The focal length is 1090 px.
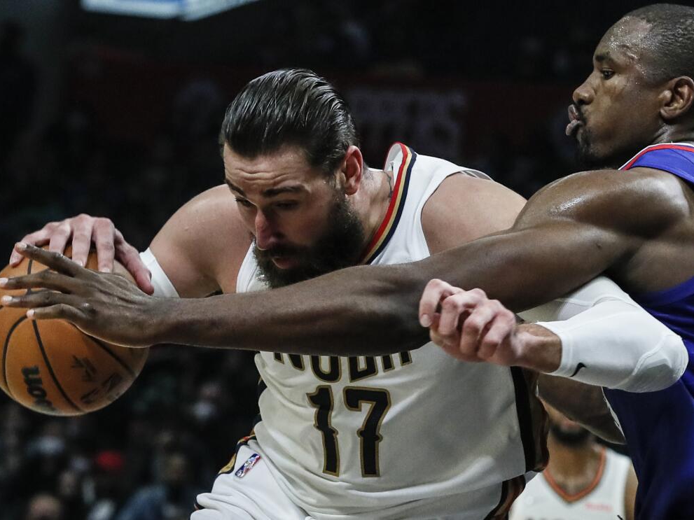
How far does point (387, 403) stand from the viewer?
3.05 metres

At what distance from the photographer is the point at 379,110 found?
12167 millimetres

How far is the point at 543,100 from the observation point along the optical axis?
12.2 metres

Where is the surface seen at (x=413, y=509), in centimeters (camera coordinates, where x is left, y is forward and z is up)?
(-19, 310, -71)

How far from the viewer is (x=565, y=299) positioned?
8.26ft

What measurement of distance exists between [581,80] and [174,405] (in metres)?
6.16

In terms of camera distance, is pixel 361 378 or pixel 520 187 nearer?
pixel 361 378

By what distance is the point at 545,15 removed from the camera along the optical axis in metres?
13.8

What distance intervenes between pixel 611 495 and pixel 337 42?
8778 mm

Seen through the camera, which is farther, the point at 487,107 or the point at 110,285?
the point at 487,107

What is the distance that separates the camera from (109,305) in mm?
2504

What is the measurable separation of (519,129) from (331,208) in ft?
31.4

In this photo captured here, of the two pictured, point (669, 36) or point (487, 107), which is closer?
point (669, 36)

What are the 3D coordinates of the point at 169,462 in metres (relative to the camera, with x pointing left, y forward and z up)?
(1.37, 8.50, -1.57)

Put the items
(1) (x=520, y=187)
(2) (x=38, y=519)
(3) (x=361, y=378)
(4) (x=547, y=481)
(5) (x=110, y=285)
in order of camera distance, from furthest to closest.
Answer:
(1) (x=520, y=187)
(2) (x=38, y=519)
(4) (x=547, y=481)
(3) (x=361, y=378)
(5) (x=110, y=285)

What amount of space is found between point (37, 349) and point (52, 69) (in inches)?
430

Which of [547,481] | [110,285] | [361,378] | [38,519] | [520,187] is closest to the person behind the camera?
[110,285]

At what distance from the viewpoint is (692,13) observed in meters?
2.87

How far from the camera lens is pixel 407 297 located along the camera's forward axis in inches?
97.8

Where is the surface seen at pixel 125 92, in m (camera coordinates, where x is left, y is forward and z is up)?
(2.52, 12.48, 1.91)

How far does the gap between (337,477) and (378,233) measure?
0.71 m

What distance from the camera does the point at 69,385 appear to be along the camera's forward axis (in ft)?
10.5

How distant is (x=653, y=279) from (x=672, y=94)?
0.56 m
